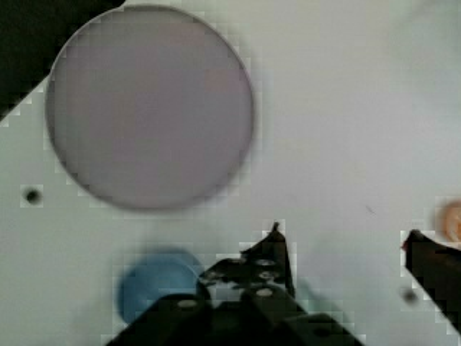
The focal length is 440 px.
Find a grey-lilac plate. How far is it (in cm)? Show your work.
Position in the image: (149, 108)
Endpoints: (45, 108), (252, 108)
Apparent size = 252 - 45 = 207 px
Real size ≈ 23.8 cm
Distance = focal length * real size / apparent size = 440 * 23.8 / 207 = 50.6 cm
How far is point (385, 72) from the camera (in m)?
0.544
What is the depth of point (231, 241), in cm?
52.9
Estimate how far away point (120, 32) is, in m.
0.500
